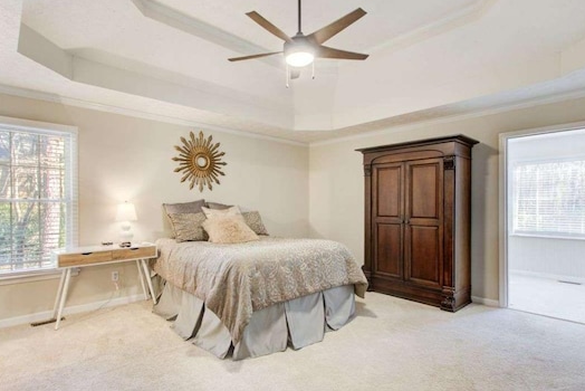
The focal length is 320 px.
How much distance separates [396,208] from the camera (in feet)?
14.0

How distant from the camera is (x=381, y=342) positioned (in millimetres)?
2846

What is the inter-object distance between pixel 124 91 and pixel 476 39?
360cm

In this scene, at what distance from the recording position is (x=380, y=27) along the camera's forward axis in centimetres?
327

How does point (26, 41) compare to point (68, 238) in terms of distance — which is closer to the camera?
point (26, 41)

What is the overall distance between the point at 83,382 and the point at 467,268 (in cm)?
412

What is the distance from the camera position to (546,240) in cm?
571

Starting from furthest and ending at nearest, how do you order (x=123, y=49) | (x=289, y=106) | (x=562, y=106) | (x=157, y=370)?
(x=289, y=106) → (x=562, y=106) → (x=123, y=49) → (x=157, y=370)

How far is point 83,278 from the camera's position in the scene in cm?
339

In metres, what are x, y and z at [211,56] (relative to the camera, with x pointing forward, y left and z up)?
(3.42, 0.89, 1.51)

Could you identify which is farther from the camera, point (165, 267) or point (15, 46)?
point (165, 267)

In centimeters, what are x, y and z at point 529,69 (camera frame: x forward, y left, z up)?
(343, -237, 126)

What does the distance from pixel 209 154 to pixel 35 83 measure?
2143mm

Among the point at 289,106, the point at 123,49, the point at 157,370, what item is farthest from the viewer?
the point at 289,106

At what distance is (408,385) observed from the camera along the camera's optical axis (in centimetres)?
217

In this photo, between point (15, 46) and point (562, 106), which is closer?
point (15, 46)

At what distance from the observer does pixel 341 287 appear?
11.0 feet

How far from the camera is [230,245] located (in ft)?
11.0

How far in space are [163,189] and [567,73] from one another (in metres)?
4.49

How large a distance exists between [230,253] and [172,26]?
85.2 inches

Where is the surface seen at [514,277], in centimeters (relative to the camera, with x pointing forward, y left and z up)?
(569, -373, -140)

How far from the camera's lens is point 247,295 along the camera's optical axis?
2404 mm

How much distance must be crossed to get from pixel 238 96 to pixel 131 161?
5.30 ft
